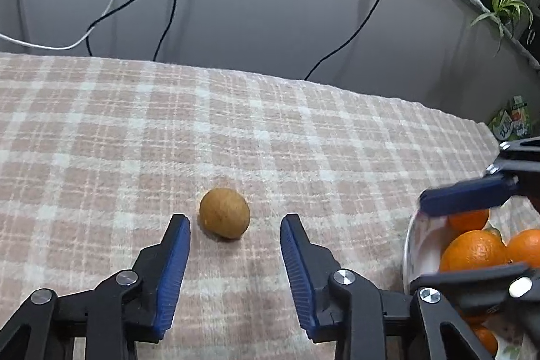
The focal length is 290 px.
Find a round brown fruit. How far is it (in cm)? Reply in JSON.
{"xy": [224, 212], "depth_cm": 15.6}
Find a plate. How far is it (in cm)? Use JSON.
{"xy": [413, 250], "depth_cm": 16.6}
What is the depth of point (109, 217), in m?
0.157
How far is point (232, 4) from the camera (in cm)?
37.9
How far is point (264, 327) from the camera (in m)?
0.139
